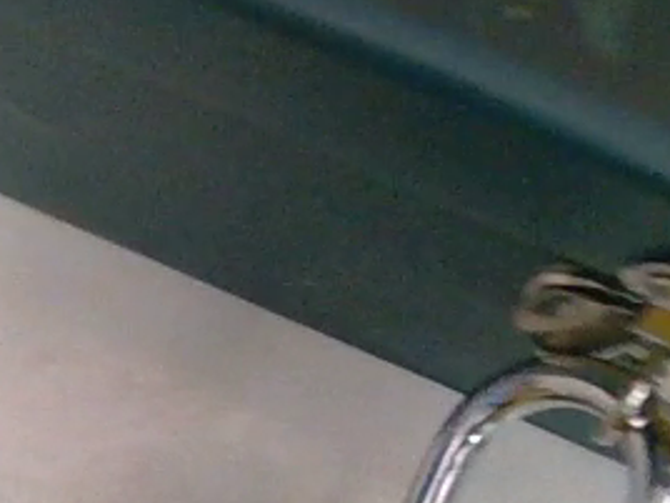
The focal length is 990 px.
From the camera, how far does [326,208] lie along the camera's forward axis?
0.306ft

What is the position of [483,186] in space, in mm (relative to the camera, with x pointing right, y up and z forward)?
(10, 4, 72)

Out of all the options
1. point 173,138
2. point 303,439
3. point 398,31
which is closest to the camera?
point 398,31

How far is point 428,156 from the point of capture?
71 mm

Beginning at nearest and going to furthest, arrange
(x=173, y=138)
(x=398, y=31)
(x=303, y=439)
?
(x=398, y=31)
(x=173, y=138)
(x=303, y=439)

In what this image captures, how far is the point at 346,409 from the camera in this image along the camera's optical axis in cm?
12.9

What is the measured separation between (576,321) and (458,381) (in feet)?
0.14

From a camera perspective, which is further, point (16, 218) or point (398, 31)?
point (16, 218)

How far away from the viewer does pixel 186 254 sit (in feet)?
0.40

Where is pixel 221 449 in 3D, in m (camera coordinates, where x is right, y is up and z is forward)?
(-0.015, -0.026, 0.125)

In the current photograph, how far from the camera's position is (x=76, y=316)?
0.13 m

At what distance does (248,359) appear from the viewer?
129 mm

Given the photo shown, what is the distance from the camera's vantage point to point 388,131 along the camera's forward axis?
7.0 cm

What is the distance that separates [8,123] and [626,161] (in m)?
0.06

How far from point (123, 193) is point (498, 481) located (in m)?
0.06

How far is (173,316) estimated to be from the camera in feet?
0.42

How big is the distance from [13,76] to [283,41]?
0.04m

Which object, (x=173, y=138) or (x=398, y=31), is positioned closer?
(x=398, y=31)

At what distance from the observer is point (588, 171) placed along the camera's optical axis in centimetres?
6.5

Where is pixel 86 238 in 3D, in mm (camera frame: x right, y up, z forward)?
(-33, 2, 130)

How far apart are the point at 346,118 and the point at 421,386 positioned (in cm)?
6.8

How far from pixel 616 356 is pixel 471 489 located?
4.8cm
